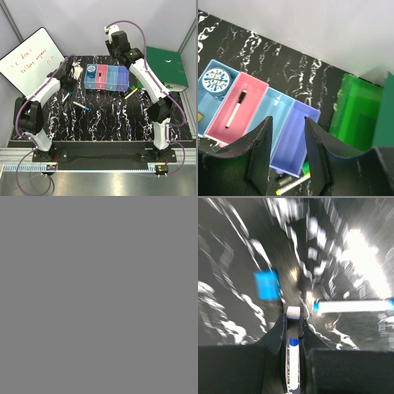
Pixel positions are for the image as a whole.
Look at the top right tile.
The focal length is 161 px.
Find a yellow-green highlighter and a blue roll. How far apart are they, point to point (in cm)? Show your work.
Yellow-green highlighter: pixel (292, 184), depth ≈ 41.6 cm
Blue roll: pixel (217, 80), depth ≈ 36.5 cm
Offset in the image plane ≈ 31.8 cm
Depth offset = 41.6 − 36.5 = 5.1 cm
Straight-line distance = √(offset in the image plane² + depth offset²) = √(31.8² + 5.1²) = 32.2 cm
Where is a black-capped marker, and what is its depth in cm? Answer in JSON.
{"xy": [236, 109], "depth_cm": 42.6}
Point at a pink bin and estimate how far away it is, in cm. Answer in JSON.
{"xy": [252, 107], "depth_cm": 44.0}
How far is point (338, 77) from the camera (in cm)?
53.4
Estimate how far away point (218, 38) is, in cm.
46.7
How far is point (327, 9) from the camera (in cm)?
34.7
